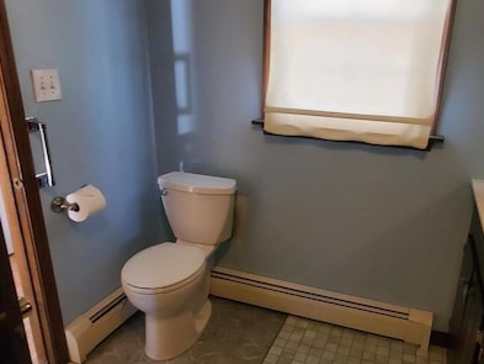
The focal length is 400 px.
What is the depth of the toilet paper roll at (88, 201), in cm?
181.2
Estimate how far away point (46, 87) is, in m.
1.646
